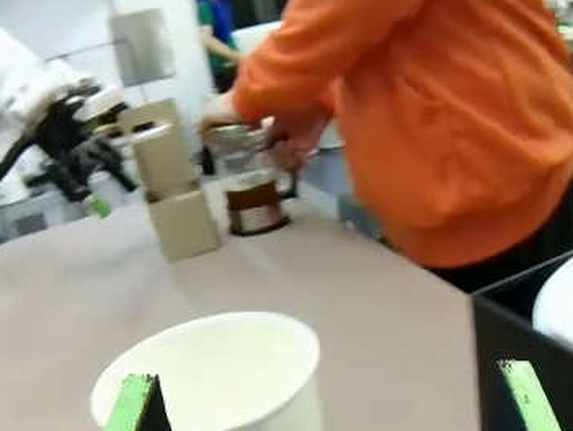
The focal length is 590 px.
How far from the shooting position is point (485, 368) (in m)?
0.282

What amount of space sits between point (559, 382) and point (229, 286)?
0.527m

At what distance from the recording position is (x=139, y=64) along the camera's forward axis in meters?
6.546

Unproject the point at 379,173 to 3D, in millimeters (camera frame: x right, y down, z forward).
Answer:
(114, -51, 724)

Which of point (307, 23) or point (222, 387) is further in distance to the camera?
point (307, 23)

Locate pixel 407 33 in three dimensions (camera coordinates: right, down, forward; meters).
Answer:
(0.133, -0.203, 0.632)

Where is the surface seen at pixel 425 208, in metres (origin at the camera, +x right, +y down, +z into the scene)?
(0.160, -0.009, 0.673)

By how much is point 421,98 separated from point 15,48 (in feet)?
1.908

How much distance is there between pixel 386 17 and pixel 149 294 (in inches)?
17.40

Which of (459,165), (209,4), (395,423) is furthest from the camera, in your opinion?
(209,4)

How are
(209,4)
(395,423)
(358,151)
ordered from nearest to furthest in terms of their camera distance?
(395,423), (358,151), (209,4)

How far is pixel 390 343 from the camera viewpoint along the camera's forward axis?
51.9cm

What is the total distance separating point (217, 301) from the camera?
0.684m

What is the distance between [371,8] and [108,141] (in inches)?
19.17

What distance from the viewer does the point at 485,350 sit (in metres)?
0.276

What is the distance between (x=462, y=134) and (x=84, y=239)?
73.5 centimetres

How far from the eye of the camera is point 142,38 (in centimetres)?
650.5

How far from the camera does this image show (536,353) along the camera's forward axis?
0.237m

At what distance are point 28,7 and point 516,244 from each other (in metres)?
6.616

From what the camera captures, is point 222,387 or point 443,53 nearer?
point 222,387

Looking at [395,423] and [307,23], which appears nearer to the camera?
[395,423]

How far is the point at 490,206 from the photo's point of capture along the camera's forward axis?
636 mm

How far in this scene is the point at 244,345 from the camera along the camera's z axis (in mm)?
249
